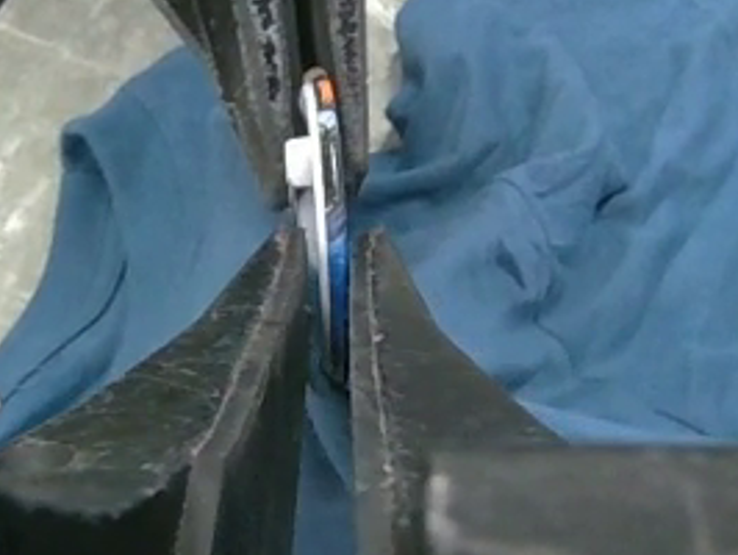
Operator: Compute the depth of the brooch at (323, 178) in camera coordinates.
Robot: I'd estimate 15.4 cm.
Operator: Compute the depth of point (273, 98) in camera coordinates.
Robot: I'd estimate 15.6 cm.
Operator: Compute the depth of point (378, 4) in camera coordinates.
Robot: I'd estimate 35.6 cm.
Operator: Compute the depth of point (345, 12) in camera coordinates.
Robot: I'd estimate 15.5 cm.
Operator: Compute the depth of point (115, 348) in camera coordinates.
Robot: I'd estimate 30.8 cm.
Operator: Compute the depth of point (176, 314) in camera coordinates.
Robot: I'd estimate 30.9 cm.
